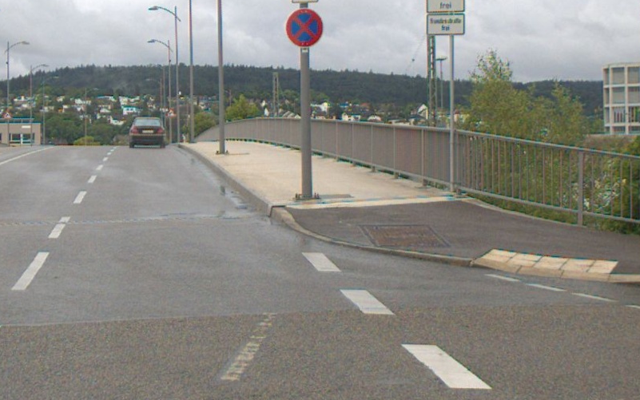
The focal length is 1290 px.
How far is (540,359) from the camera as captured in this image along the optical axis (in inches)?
359

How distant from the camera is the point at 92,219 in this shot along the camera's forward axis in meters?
19.1

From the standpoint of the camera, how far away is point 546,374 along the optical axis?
853cm

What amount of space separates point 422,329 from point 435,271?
4.08 m

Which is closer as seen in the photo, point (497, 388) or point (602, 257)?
point (497, 388)

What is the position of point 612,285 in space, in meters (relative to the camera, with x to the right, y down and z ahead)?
(3.08, 0.86, 14.23)

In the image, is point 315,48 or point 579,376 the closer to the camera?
point 579,376

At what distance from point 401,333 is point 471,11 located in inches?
443

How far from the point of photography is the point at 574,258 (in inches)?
608

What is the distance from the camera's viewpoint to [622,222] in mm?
19271

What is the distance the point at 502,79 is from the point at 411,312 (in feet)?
96.7

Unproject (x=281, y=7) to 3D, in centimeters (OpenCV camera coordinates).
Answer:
(-60, -287, 2016)

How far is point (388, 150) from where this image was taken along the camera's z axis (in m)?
26.4

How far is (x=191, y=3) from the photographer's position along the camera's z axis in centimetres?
6233

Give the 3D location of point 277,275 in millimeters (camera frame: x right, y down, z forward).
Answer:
(-441, 738, 13361)

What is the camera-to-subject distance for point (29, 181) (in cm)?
2885

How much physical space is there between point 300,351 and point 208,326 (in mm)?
1102

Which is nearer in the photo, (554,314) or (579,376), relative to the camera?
(579,376)

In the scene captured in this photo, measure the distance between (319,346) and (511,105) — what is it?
101ft

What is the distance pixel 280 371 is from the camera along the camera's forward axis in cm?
830

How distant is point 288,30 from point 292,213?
10.5ft

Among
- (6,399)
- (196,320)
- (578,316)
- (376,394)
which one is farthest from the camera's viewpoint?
(578,316)

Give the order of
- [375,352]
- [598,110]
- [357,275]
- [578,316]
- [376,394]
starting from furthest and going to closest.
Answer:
1. [598,110]
2. [357,275]
3. [578,316]
4. [375,352]
5. [376,394]
